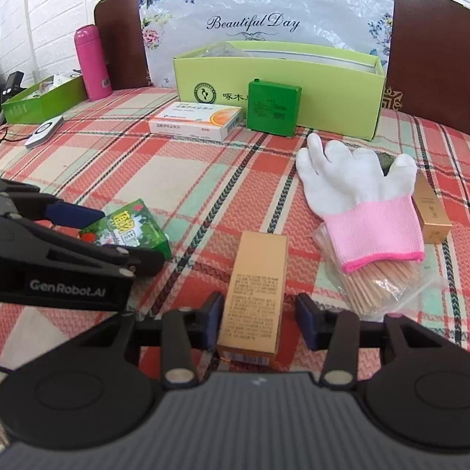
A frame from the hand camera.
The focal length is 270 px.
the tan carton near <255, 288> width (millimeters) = 28
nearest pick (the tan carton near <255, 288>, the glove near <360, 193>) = tan carton
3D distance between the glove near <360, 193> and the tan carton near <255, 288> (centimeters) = 12.0
